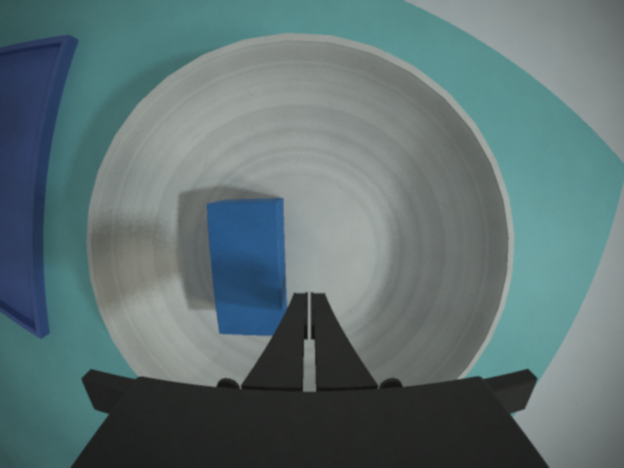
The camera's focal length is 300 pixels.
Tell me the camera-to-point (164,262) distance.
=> Approx. 5.4 inches
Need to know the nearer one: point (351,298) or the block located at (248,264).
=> The block located at (248,264)
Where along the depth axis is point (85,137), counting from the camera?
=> Approx. 5.5 inches
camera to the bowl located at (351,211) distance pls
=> Approx. 5.7 inches
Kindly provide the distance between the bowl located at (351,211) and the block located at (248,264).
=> Approx. 2.2 inches
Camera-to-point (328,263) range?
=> Approx. 5.9 inches
